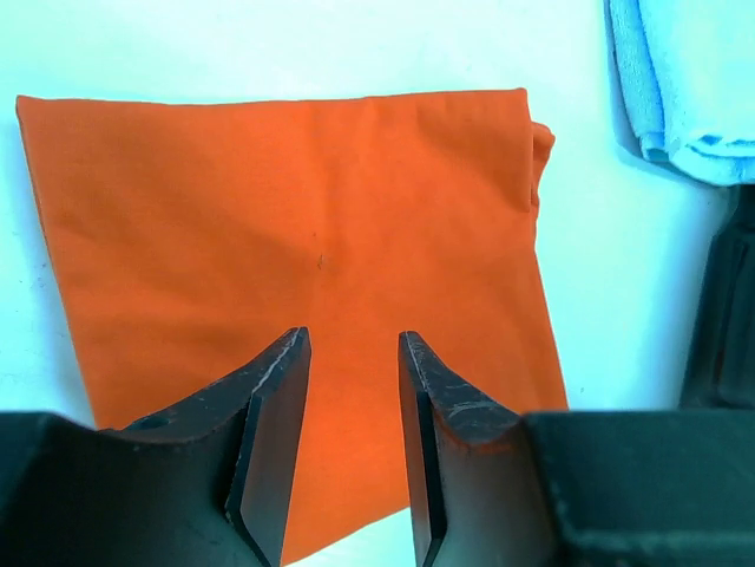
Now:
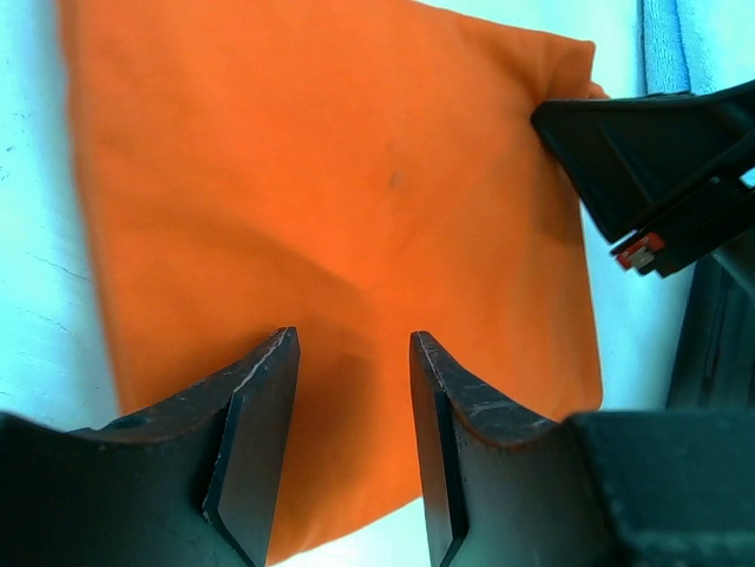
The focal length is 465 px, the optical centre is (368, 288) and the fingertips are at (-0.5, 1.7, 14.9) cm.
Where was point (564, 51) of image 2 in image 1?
[495, 104]
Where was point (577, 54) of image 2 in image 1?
[509, 104]
